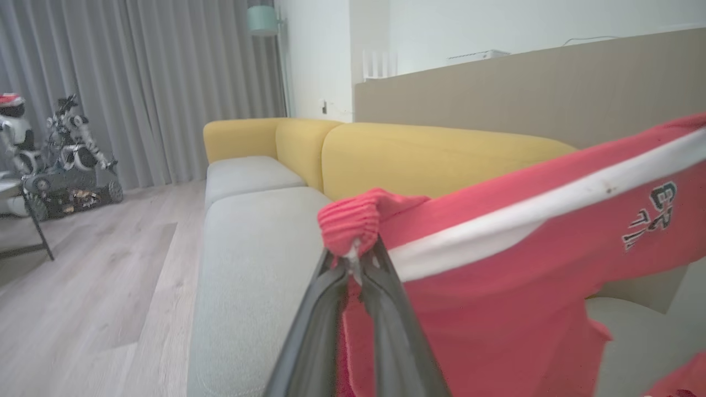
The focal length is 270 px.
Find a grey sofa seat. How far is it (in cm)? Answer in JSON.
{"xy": [251, 174], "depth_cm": 174.1}
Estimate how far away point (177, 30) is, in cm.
271.6
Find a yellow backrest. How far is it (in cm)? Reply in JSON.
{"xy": [405, 159], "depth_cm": 80.7}
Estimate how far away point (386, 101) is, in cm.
139.1
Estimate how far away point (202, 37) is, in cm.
282.6
